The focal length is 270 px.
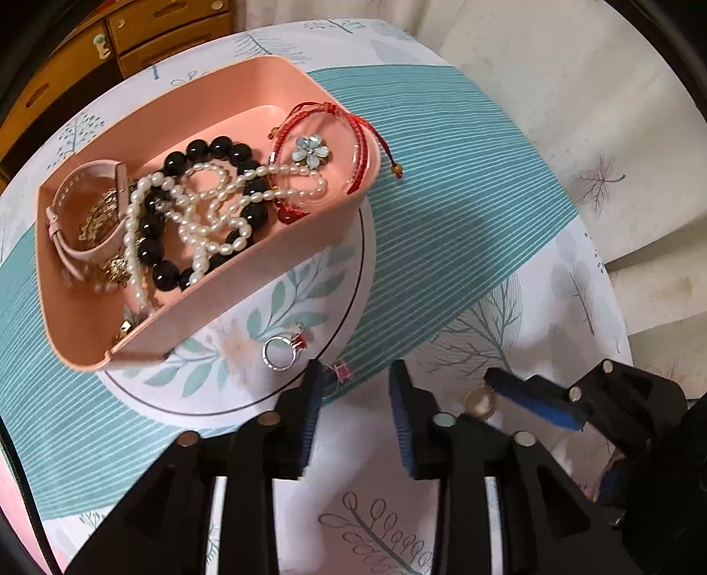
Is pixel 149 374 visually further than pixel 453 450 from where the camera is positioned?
Yes

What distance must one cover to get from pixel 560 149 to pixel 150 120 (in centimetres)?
38.4

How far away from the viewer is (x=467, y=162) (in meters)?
0.18

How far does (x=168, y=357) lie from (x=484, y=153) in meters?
0.28

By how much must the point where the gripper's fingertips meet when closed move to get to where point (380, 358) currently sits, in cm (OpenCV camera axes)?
(1.5, -0.5, 0.8)

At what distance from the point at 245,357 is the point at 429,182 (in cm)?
15.9

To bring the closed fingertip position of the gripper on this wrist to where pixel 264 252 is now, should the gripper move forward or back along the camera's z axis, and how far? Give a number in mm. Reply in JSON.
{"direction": "back", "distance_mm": 33}

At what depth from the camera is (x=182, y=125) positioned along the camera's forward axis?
0.411ft

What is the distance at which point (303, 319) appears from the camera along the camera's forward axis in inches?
5.30

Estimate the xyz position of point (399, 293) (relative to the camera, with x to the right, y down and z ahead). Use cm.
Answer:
(2.6, -0.4, 14.8)

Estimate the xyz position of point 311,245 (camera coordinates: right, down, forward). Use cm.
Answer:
(-1.9, -2.6, 12.6)

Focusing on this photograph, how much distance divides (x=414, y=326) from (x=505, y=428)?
98mm

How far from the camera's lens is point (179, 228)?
115 mm

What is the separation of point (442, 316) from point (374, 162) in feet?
0.30

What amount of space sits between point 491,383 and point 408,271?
76mm

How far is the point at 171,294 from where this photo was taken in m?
0.12

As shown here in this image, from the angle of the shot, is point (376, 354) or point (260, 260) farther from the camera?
point (376, 354)

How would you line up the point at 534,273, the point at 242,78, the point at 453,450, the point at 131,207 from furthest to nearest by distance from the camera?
the point at 534,273, the point at 242,78, the point at 131,207, the point at 453,450

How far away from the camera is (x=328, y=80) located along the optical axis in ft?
0.58

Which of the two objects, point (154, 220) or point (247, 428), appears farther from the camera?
point (154, 220)

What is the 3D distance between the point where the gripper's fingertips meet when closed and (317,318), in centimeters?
3.1

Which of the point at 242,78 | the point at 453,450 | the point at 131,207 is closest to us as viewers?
the point at 453,450

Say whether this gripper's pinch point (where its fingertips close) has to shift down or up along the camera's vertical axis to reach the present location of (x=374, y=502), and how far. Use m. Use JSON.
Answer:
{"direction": "down", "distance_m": 0.078}

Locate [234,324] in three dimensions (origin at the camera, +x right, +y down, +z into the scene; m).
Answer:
(-0.059, 0.012, 0.127)

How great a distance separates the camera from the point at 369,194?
6.21 inches

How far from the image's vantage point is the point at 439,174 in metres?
0.17

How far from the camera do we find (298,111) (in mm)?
120
